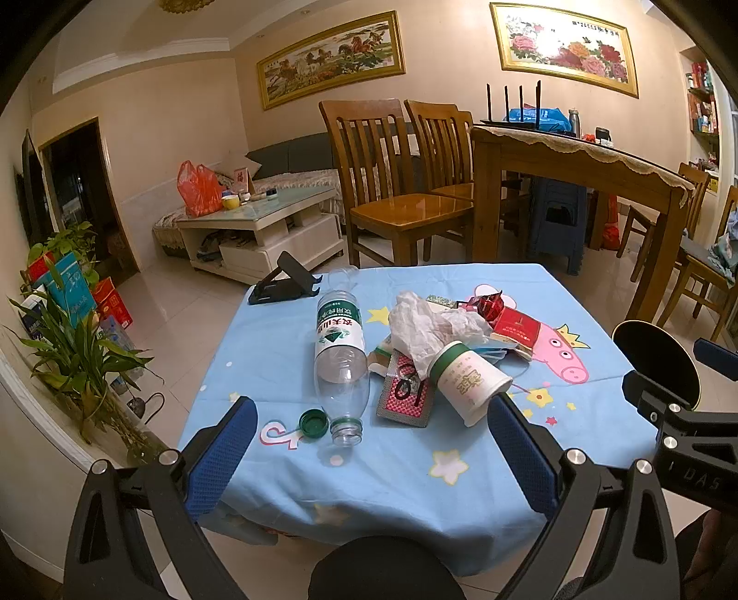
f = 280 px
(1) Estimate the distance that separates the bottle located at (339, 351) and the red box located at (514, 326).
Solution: 23.4 cm.
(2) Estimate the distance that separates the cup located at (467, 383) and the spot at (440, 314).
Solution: 10.3 cm.
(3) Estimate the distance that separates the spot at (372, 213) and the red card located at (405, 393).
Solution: 90.3 cm.
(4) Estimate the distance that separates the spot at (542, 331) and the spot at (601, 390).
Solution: 13.7 cm.
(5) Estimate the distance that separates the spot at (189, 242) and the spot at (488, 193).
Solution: 210.1 cm.
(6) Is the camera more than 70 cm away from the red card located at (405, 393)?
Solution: No.
